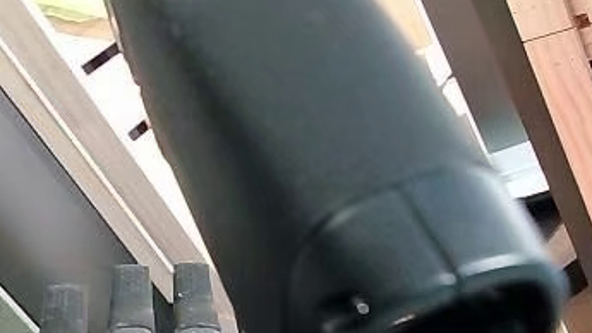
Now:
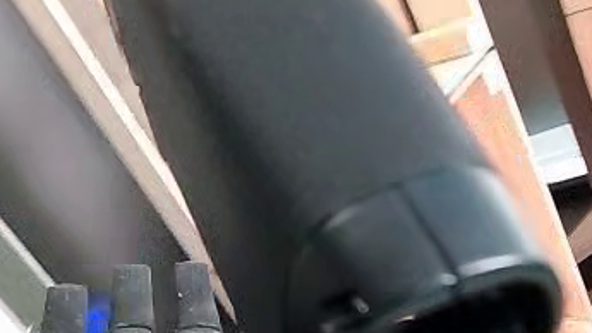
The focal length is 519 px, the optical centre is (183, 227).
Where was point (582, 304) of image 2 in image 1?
hidden
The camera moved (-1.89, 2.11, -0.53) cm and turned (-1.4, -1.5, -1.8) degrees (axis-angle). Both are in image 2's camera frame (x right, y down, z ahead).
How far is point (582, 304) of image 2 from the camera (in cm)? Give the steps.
Same point in image 1: hidden, so can't triangulate
Depth: about 63.1 cm
